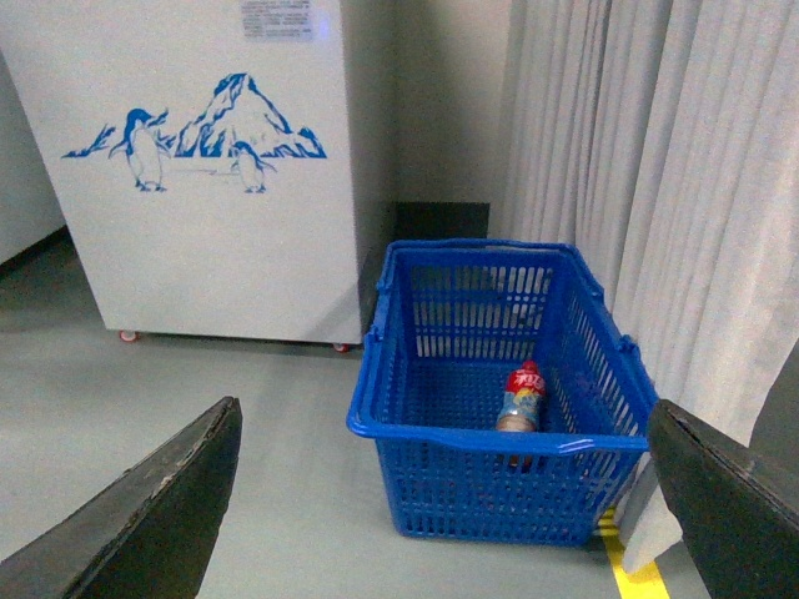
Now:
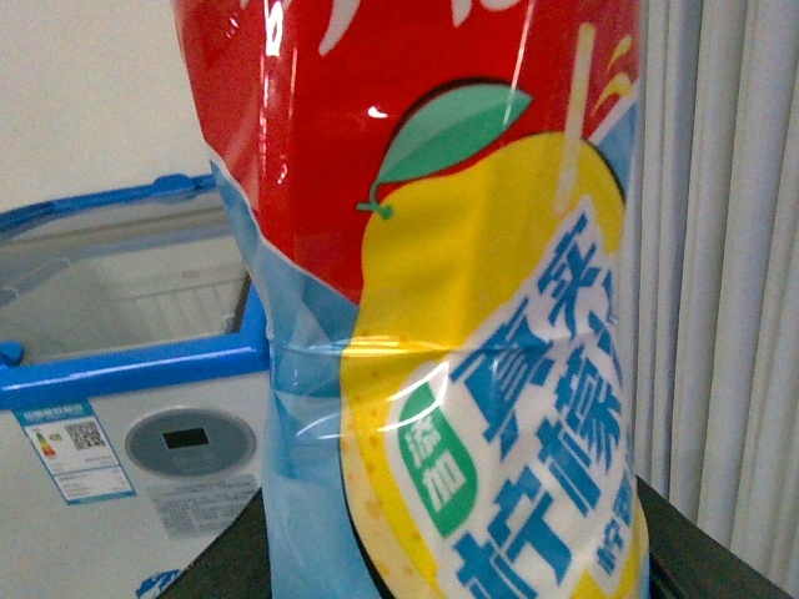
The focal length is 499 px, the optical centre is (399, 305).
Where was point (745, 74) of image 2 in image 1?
out of view
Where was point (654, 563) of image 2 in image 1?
on the gripper
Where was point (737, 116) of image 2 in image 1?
out of view
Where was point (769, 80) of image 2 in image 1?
out of view
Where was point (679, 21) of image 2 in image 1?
out of view
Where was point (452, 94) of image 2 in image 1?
out of view
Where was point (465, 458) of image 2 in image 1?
out of view
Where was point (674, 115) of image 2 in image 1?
out of view
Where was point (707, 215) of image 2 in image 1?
out of view
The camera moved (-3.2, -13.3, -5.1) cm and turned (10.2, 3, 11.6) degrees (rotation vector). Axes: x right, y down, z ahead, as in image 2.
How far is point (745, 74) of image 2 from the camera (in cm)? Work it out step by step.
In image 1: out of view, so can't triangulate
Estimated depth ≈ 35.7 cm
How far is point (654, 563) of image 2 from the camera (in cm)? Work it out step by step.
In image 1: it moves with the camera, so can't triangulate
Estimated depth ≈ 6.3 cm
